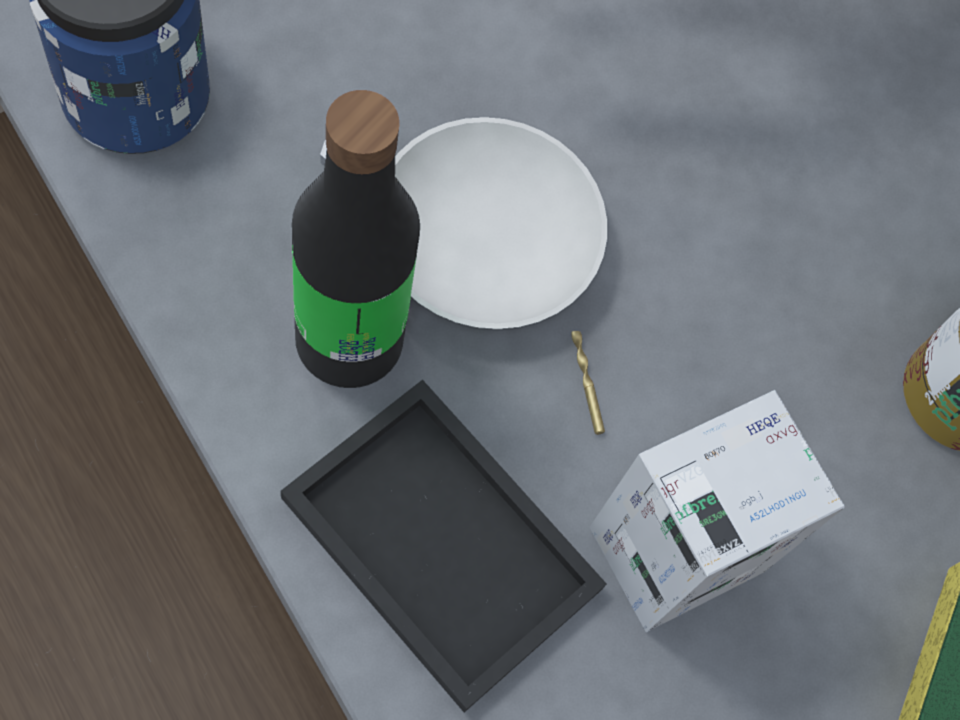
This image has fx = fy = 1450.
Tell me which of the box near (712, 509) and the tray near (442, 543) is more distant from the lens.

the tray

distance camera the bottle near (354, 248)
In cm, please.

about 64.9 centimetres

Report the depth value at the surface at (593, 193). In cm, please.

about 81.9 centimetres

the depth at the surface at (223, 663)? In cm, please.

about 150.1 centimetres

